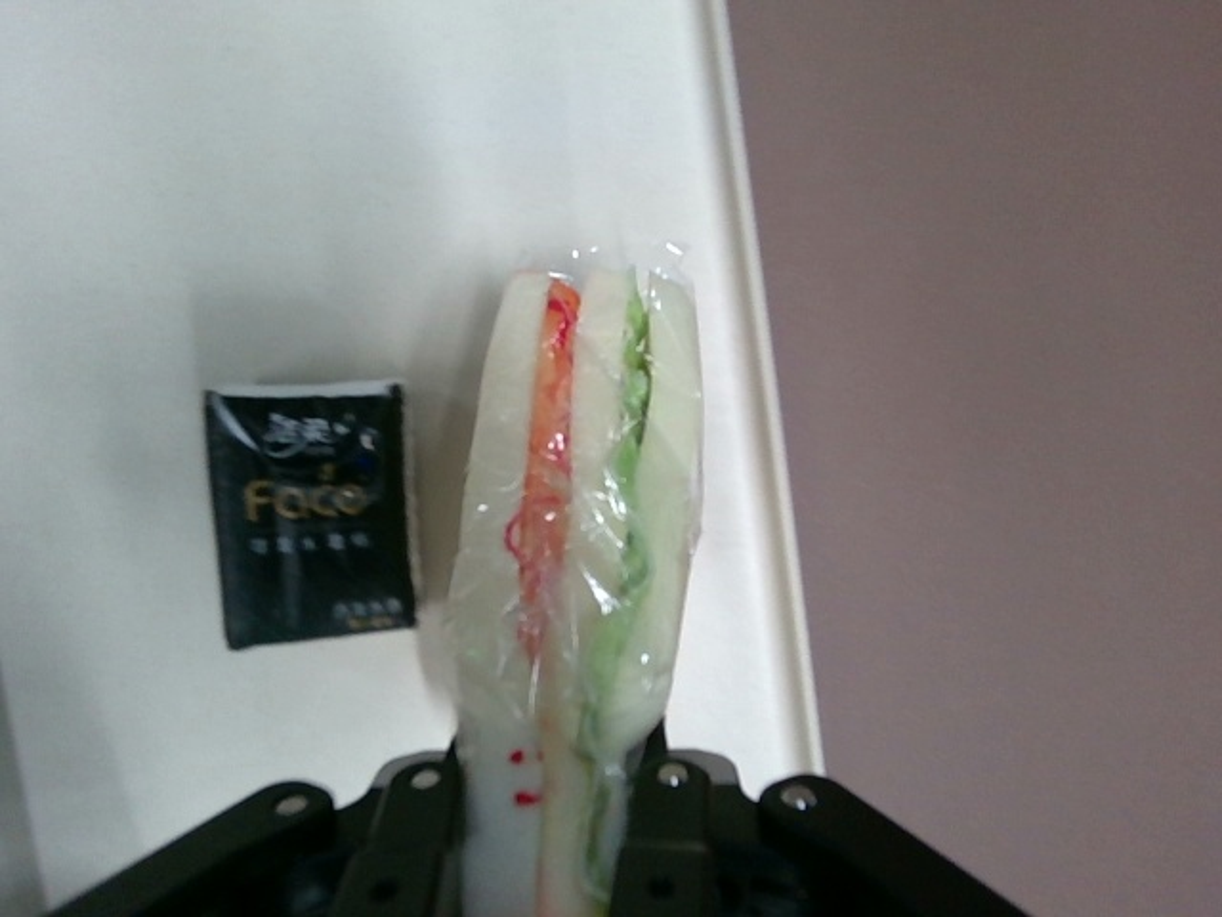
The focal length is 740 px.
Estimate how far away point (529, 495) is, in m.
0.129
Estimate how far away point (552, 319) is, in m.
0.144
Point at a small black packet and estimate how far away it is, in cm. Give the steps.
Position in the image: (308, 459)
Edge pixels: (303, 386), (322, 636)
Apparent size = √((322 - 303)² + (636 - 386)²) = 251 px
Real size ≈ 7.0 cm
Distance from the camera = focal length · real size / apparent size = 740 · 7.0 / 251 = 20.6 cm
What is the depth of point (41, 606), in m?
0.218
